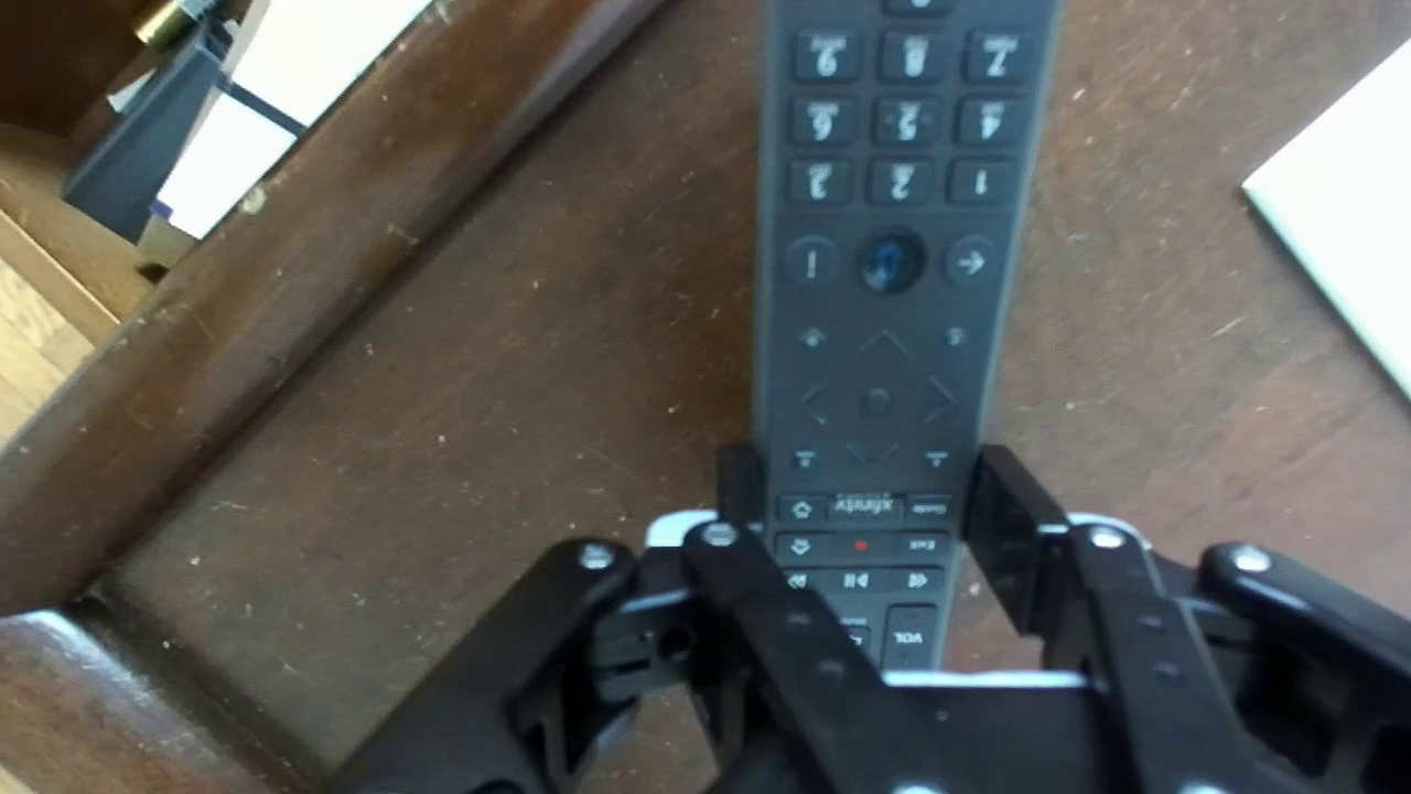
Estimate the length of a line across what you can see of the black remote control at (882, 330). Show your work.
Real size ≈ 4.4 cm
Endpoints: (757, 324), (999, 336)
Size in the image = √((999 - 757)² + (336 - 324)²) = 242 px
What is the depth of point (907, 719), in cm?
7.8
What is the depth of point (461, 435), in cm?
22.9
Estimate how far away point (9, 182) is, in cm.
26.9
